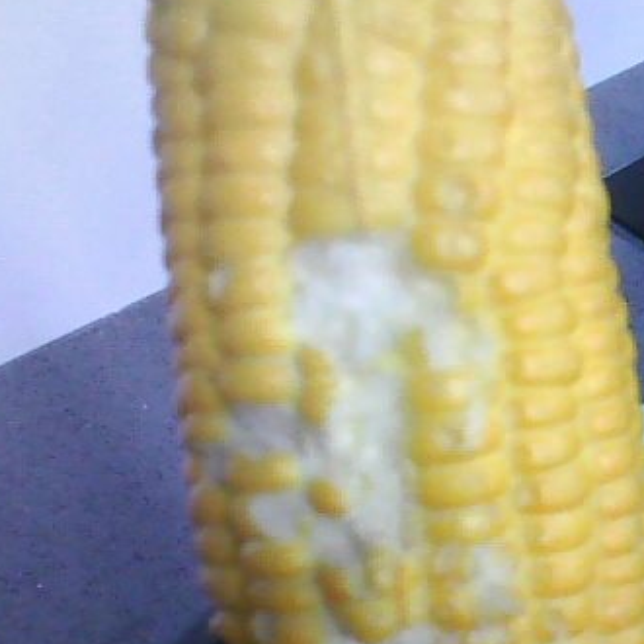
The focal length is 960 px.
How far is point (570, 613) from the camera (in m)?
0.09
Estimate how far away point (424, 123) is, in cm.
8.5
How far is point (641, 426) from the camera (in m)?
0.10
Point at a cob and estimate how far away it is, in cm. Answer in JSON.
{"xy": [410, 412], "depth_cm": 8.6}
